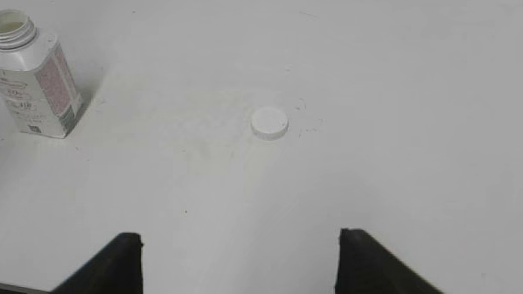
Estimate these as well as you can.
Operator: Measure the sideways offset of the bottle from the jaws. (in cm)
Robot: 18.0cm left
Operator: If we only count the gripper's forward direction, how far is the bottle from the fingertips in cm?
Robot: 28.3cm
